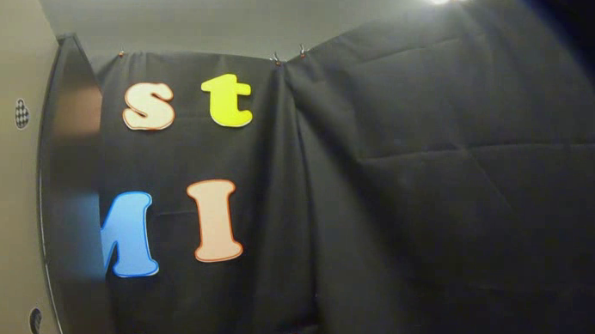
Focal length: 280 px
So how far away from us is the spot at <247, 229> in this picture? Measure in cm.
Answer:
91.1 cm
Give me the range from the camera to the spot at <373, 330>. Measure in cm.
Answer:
67.9 cm
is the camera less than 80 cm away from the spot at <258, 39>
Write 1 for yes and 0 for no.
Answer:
0
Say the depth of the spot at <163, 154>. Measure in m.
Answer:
0.857 m
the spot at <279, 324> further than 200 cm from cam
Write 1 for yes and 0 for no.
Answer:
0
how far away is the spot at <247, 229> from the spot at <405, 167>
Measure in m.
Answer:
0.569 m
